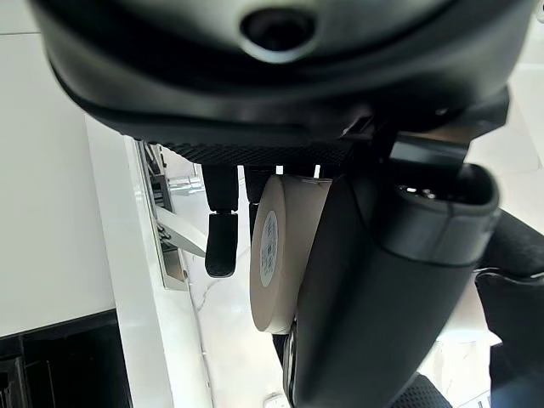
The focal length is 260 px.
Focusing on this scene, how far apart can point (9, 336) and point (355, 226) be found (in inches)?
16.48

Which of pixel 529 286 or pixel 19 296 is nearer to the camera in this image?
pixel 529 286

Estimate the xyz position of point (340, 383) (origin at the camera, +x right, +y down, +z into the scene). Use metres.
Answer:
(0.016, 0.047, 0.072)

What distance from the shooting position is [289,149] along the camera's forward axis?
0.08 meters

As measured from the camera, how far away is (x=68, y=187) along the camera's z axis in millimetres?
311

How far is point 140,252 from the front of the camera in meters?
0.32

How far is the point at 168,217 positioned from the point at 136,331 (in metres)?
0.23

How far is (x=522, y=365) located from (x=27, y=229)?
0.45 m

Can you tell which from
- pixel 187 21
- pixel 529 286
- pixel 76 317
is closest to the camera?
pixel 187 21

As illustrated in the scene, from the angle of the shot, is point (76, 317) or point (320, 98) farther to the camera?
point (76, 317)

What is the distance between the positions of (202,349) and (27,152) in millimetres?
666

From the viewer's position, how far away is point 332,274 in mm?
66

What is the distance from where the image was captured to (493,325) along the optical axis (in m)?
0.09

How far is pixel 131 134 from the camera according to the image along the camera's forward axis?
65 millimetres

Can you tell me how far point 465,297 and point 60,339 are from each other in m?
0.39

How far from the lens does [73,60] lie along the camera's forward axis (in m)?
0.05

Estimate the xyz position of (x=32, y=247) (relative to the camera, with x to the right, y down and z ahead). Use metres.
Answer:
(-0.300, 0.039, 0.304)

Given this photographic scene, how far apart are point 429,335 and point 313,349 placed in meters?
0.03

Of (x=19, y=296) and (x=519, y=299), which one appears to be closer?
(x=519, y=299)

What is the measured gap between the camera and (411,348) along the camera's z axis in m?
0.06

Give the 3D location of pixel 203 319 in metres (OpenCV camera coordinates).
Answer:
(-0.247, 0.319, 0.789)

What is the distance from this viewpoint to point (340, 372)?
0.07 metres

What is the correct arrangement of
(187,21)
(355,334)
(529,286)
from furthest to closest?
(529,286) → (355,334) → (187,21)
